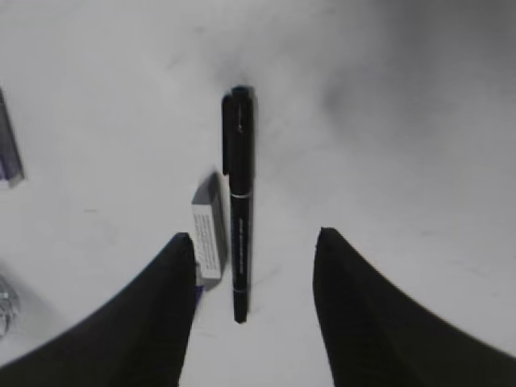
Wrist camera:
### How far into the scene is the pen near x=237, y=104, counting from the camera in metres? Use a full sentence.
The pen near x=237, y=104 lies at roughly 0.165 m from the camera.

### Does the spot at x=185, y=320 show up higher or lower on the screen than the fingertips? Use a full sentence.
In the frame, the spot at x=185, y=320 appears lower than the fingertips.

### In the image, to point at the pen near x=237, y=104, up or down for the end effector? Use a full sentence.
Seen from the hand camera, aiming at the pen near x=237, y=104 calls for a shift up.

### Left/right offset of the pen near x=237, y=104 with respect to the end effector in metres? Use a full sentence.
Centering the tool tip on the pen near x=237, y=104 calls for a sideways translation of 0.006 m left.

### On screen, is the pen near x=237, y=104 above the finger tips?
Yes.

